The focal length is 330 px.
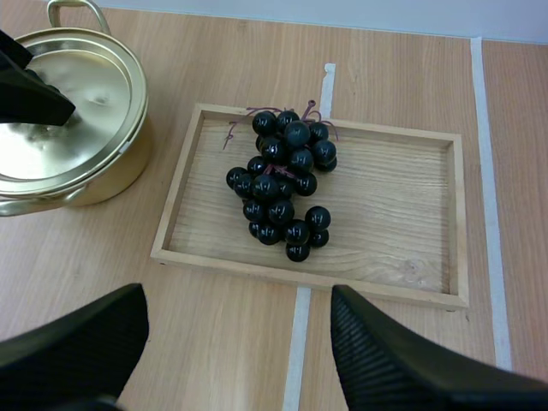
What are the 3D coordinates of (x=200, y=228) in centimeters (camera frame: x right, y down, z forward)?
(-6.8, 1.8, 30.2)

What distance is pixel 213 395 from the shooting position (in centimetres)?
26.1

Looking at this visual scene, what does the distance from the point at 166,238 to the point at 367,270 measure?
0.576 ft

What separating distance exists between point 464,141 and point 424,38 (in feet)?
0.456

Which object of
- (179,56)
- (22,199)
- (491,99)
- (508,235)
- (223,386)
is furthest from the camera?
(179,56)

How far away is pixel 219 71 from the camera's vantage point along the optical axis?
1.232 ft

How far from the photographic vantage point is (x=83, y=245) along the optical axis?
1.012 ft

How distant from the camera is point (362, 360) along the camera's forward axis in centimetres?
8.3

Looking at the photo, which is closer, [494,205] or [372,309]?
[372,309]

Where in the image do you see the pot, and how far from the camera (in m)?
(78, 138), 0.265 m

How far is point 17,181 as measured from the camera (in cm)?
25.2

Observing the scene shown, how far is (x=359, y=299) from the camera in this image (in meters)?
0.101

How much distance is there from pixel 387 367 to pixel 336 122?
0.277 m

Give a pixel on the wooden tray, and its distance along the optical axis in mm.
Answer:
(394, 232), 295 mm

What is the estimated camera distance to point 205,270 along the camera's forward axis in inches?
11.12

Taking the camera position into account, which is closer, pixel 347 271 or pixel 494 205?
pixel 347 271

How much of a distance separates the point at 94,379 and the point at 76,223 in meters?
0.275

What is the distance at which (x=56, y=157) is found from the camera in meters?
0.260

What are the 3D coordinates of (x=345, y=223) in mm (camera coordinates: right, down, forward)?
(62, 13, 300)
